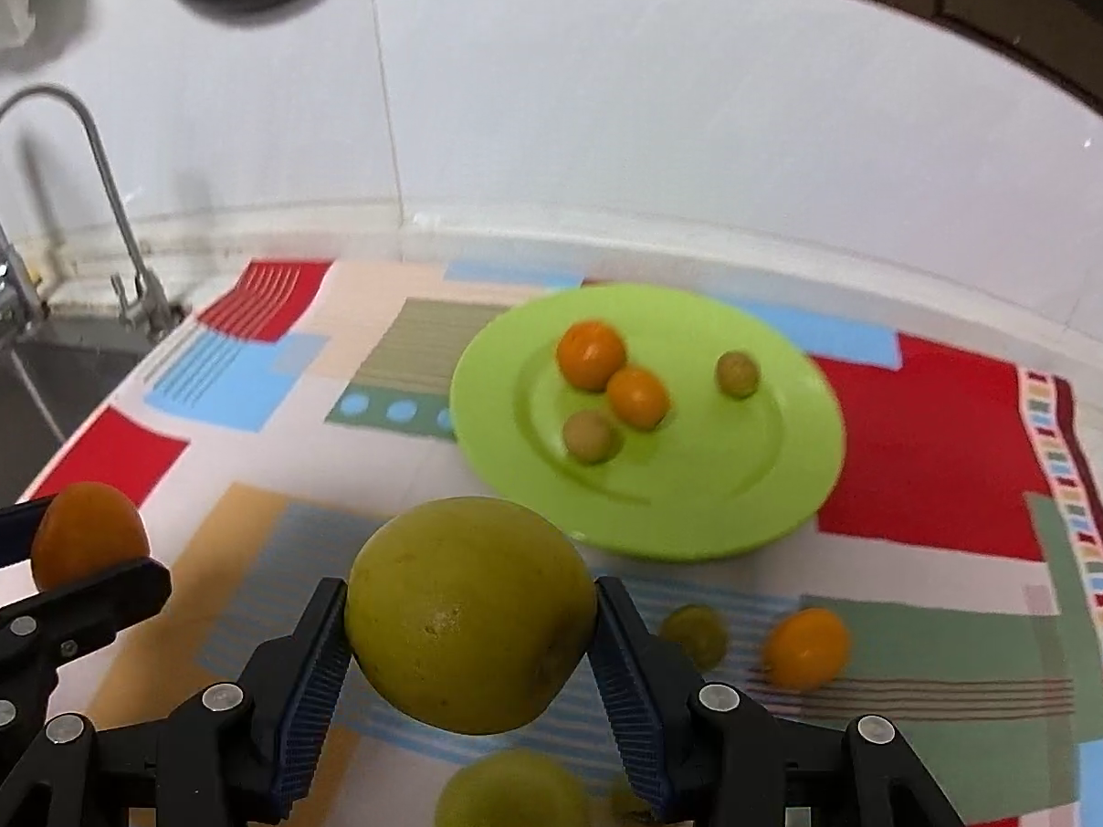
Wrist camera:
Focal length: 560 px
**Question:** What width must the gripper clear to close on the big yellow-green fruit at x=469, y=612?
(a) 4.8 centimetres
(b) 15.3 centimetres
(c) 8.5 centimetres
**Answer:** a

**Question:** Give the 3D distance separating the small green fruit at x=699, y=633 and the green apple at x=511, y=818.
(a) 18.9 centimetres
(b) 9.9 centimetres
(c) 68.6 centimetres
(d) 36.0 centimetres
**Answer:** b

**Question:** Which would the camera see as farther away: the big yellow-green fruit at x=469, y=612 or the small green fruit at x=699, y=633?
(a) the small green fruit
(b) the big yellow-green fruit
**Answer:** a

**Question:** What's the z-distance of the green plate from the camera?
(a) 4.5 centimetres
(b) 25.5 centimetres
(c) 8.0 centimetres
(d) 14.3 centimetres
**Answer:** b

